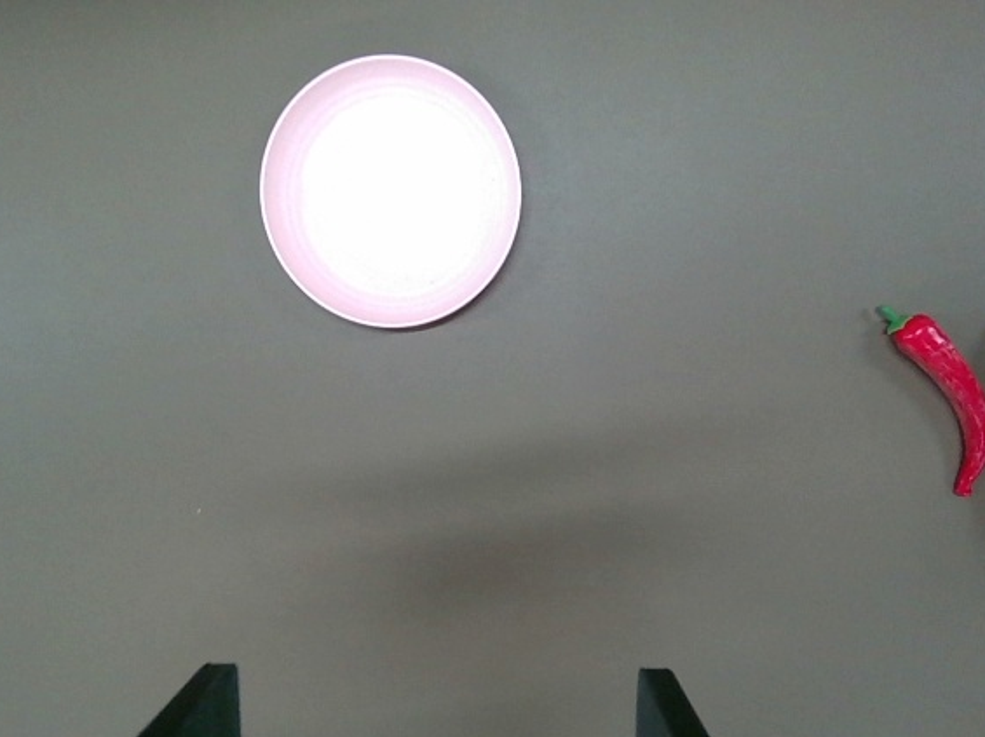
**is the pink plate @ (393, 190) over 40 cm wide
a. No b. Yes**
a

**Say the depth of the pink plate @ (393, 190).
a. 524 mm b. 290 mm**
a

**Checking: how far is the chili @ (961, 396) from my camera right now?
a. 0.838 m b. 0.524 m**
b

